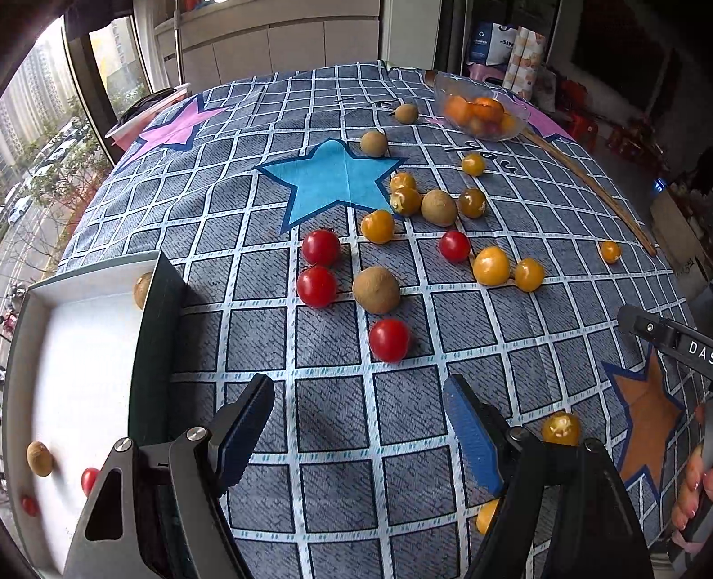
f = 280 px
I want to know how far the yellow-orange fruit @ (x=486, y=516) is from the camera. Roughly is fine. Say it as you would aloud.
eighty-four millimetres

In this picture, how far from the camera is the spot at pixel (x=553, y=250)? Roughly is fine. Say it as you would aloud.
one hundred eighty-three millimetres

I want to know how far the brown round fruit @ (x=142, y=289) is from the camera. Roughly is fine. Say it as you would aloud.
one hundred thirty-one millimetres

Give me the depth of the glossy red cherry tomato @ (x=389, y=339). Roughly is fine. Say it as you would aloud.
one hundred twenty-eight millimetres

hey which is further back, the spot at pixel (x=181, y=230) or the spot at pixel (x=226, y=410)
the spot at pixel (x=181, y=230)

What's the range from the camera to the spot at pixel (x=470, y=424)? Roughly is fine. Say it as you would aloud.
eighty millimetres

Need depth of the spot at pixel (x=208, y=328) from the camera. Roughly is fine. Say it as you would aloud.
one hundred forty-five millimetres

